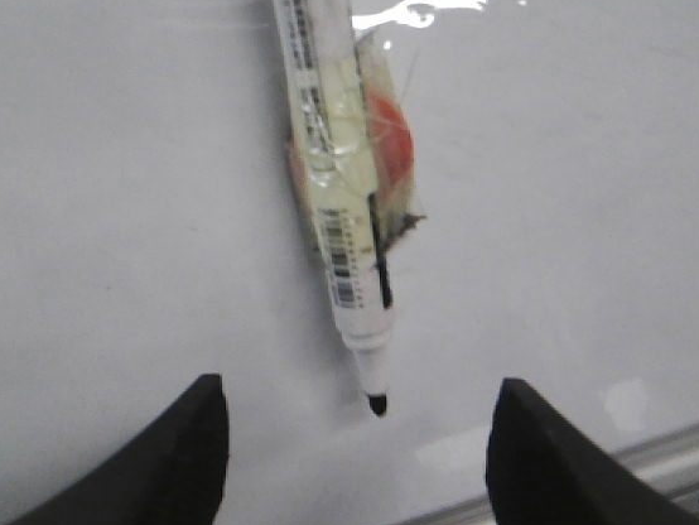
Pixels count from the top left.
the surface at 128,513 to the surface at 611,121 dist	5.9 inches
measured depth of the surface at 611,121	6.6 inches
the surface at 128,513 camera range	2.8 inches
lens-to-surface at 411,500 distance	7.8 inches
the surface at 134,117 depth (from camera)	5.7 inches
